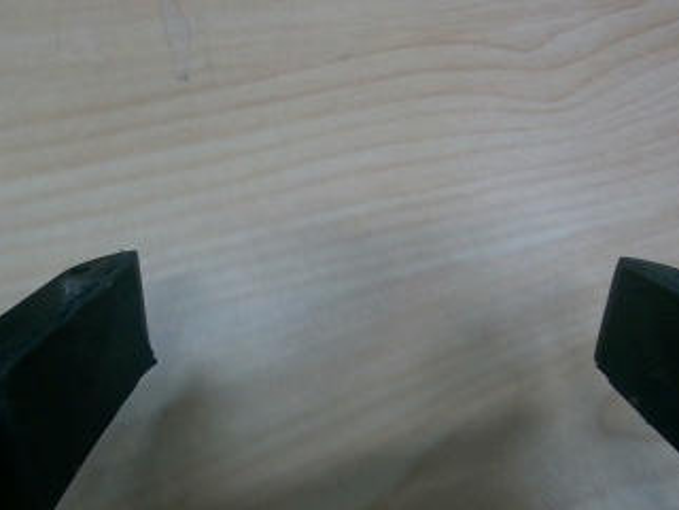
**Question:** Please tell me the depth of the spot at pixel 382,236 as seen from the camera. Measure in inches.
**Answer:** About 5.0 inches from the camera.

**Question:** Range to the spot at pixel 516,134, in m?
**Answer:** About 0.146 meters.

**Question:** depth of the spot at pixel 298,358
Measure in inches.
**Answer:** About 4.3 inches.

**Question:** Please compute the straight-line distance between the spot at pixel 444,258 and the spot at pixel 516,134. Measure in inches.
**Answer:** roughly 2.1 inches

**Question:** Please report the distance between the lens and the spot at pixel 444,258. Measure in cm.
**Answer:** Roughly 12.4 centimeters from the viewpoint.

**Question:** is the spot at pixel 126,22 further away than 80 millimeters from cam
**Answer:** Yes.

